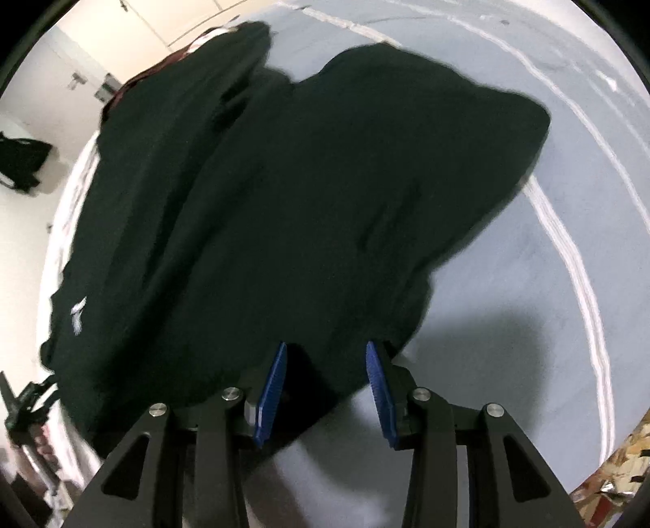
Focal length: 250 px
Which one's further back, the point at (140, 425) or the point at (428, 129)?
[A] the point at (428, 129)
[B] the point at (140, 425)

[A]

How far apart are the point at (196, 321) and the point at (428, 129) in real space, point to point?
[A] 13 cm
[B] 22 cm

[B]

Quick check: how far is the point at (140, 425) from the point at (320, 297)?
[A] 2 cm
[B] 5 cm
[C] 12 cm

[C]

What is the depth value of the point at (320, 297)?
[A] 4 cm
[B] 15 cm
[C] 7 cm

[B]

